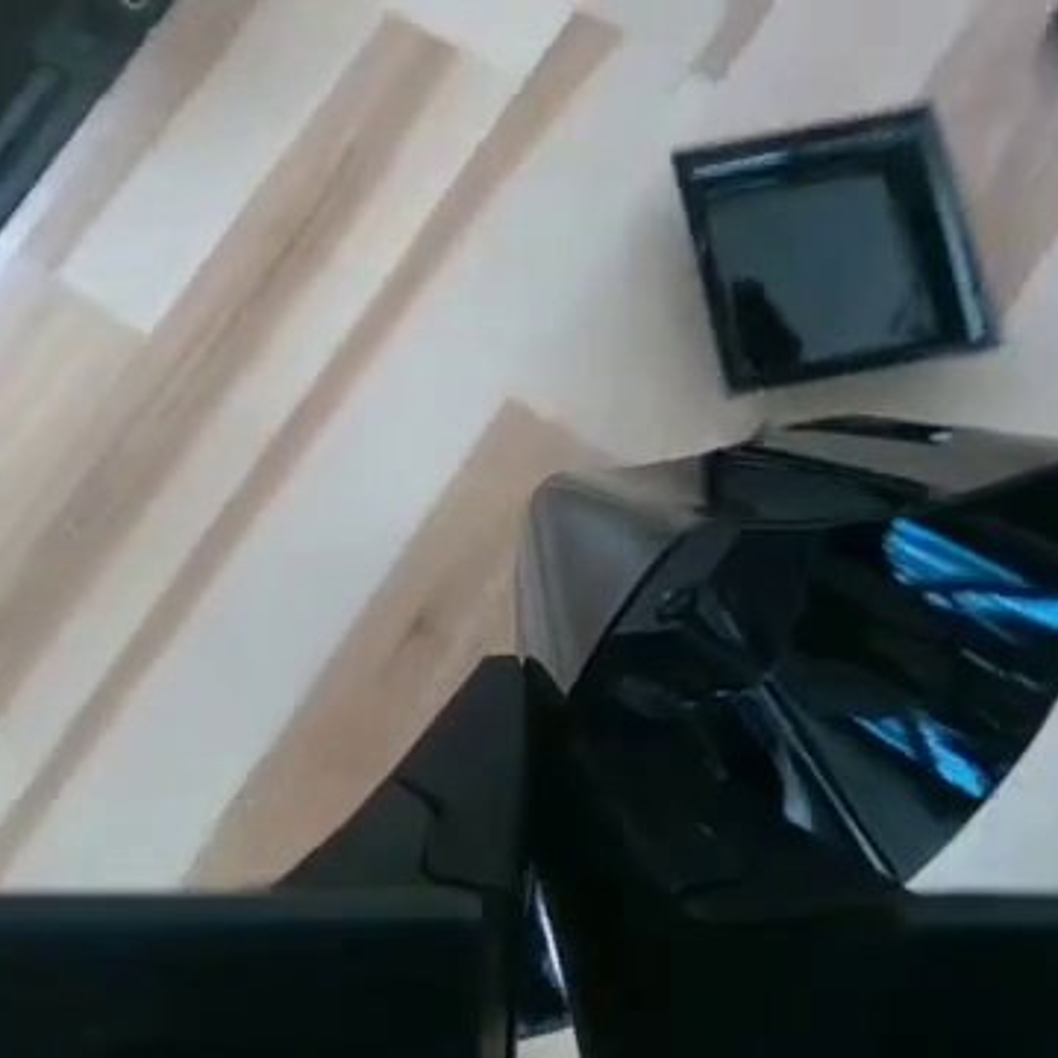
Operator: Order the square plate @ column 833, row 248 and the black plate @ column 877, row 662 by distance to the camera: which is closest? Tell me briefly.
Robot: Should be the black plate.
Operator: How much jaw opening does the square plate @ column 833, row 248 require, in centimeters? No need to be exact. Tell me briefly.
Robot: 6 cm or so.
